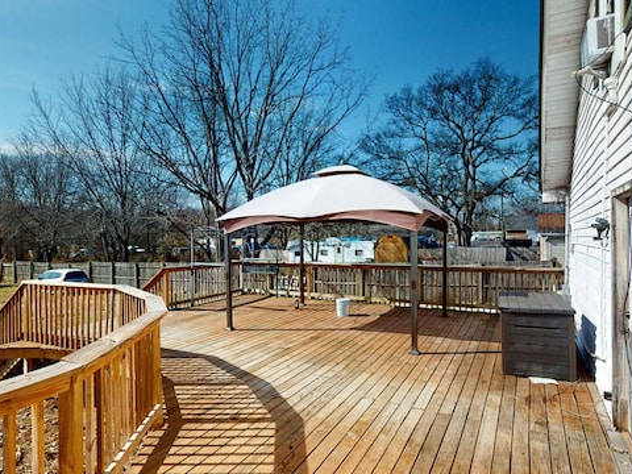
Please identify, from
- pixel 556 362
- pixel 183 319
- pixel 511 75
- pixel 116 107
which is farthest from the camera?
pixel 511 75

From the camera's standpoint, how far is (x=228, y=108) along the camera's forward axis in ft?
42.9

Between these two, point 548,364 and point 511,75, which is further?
point 511,75

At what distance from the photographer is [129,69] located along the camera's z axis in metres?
12.7

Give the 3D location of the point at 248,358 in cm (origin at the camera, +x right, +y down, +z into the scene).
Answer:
(-84, 151, 485)

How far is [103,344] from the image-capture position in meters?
2.32

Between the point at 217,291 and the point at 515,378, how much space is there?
6.88 m

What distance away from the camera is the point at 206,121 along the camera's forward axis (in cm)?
1284

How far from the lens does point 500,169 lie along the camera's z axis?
21.2 metres

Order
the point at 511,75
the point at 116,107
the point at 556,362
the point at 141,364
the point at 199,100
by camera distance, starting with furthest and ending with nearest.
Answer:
the point at 511,75 > the point at 116,107 > the point at 199,100 > the point at 556,362 > the point at 141,364

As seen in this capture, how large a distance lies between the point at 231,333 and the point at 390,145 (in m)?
18.3

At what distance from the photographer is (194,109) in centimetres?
1288

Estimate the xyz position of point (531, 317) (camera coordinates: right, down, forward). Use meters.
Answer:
(2.25, 0.85, 4.13)

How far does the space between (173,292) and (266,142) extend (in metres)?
7.09

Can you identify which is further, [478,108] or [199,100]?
[478,108]

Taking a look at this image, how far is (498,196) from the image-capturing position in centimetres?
2173

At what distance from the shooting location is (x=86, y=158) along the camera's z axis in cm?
1806

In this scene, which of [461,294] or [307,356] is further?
[461,294]

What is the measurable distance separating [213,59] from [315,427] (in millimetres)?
12374

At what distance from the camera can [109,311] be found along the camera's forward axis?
219 inches

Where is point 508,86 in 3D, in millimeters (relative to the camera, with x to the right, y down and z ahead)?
(9939, -7779, 20290)

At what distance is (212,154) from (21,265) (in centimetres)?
1731

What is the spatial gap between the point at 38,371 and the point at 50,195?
98.5 ft
